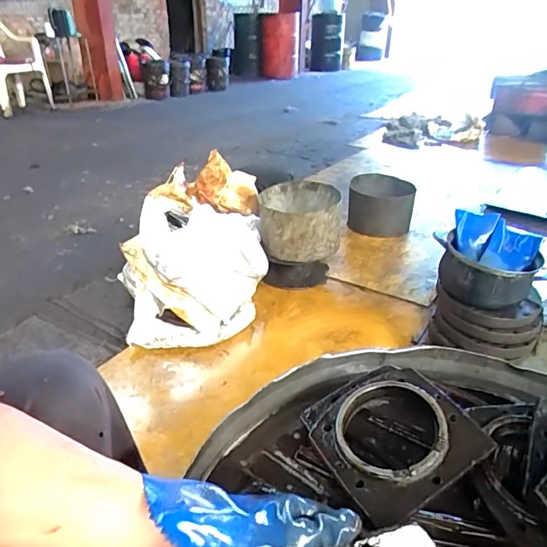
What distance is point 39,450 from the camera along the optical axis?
35.5 centimetres

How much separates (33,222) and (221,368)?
1438 millimetres

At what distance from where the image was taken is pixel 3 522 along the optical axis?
328mm

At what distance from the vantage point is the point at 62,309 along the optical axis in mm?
1507

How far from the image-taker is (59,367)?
0.455 m

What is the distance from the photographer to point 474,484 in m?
0.490

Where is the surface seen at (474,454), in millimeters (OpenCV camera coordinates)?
(204, 184, 467)

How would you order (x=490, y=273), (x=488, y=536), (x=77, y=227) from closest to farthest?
(x=488, y=536) → (x=490, y=273) → (x=77, y=227)

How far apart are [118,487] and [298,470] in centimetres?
23.6

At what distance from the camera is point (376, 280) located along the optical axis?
1581 mm

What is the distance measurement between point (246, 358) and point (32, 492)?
0.974 meters

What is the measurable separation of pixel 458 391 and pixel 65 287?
1.437 meters

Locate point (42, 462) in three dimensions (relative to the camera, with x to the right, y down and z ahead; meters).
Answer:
(-0.177, 0.145, 0.351)

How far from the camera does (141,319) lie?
4.511 feet

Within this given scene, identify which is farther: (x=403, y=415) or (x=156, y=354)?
(x=156, y=354)

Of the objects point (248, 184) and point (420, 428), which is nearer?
point (420, 428)

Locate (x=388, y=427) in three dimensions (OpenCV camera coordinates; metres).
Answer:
(0.151, 0.202, 0.601)

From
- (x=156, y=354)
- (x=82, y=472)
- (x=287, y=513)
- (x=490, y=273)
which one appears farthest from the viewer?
(x=156, y=354)

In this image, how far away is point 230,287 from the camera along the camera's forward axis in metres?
1.430

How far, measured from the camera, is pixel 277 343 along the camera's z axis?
137.5 centimetres

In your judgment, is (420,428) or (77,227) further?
(77,227)

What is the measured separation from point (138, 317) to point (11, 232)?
1018 mm

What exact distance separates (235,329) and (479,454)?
97.5cm
